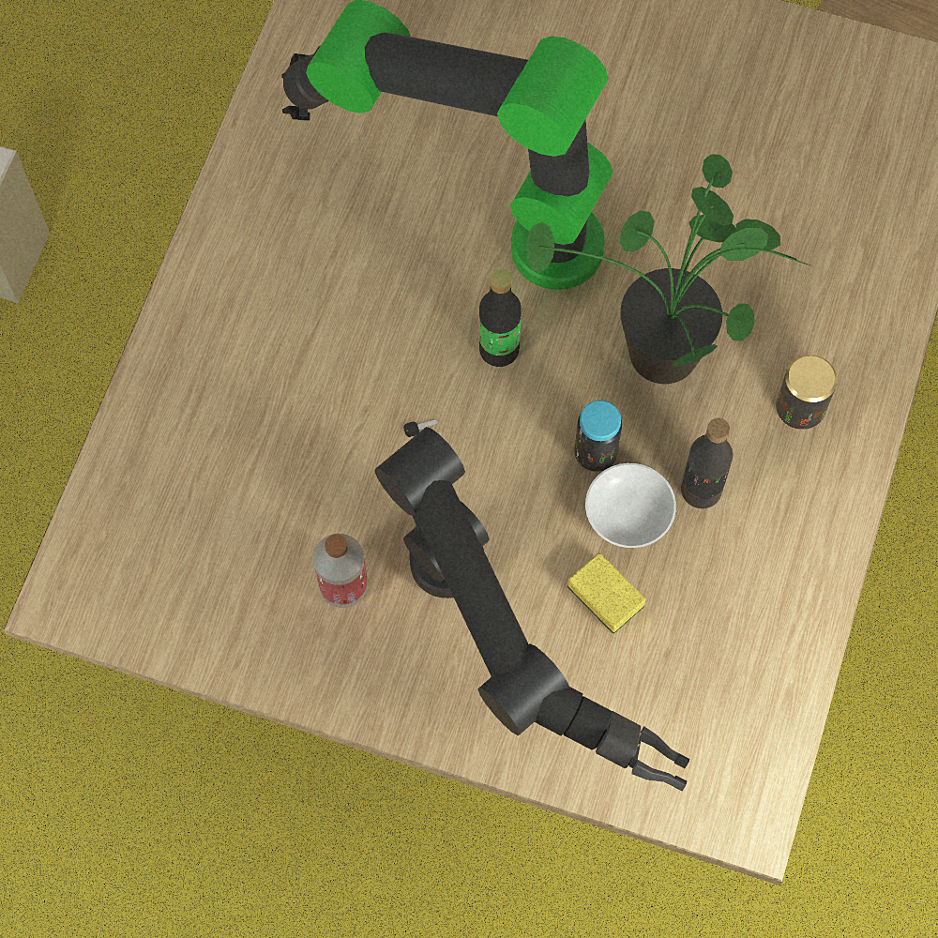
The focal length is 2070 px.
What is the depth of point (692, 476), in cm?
291.7
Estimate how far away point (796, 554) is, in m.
2.98
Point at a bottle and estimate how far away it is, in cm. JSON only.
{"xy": [340, 570], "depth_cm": 282.9}
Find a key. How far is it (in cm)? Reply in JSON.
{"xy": [416, 428], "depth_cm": 304.9}
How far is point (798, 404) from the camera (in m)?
2.97
